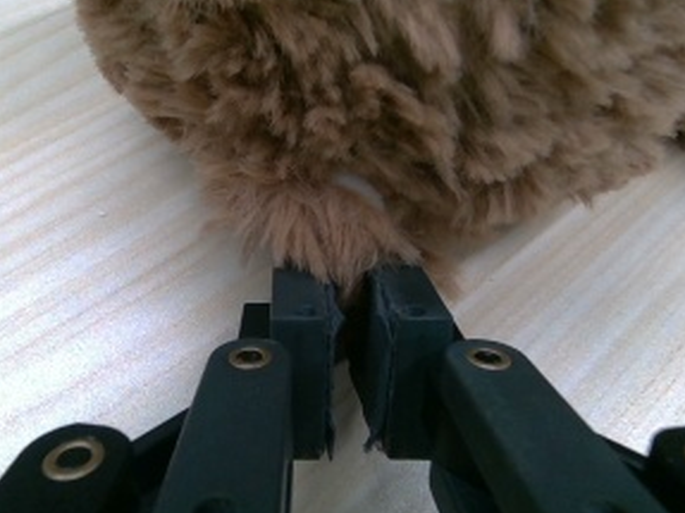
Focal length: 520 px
- pixel <395, 199> camera range: 92 mm
- straight-line distance pixel <366, 354> to pixel <70, 421>: 62 mm
- viewer distance to pixel <70, 421>: 99 mm
- pixel <187, 270> depth estimate: 119 mm
- pixel <342, 215> z distance from camera: 88 mm
- depth of pixel <330, 490>: 99 mm
